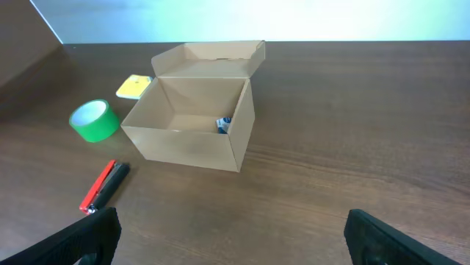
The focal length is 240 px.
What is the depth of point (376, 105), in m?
0.459
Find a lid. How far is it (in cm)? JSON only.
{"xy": [228, 59], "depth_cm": 54.6}
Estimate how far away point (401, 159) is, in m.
0.376
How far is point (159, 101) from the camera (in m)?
0.490
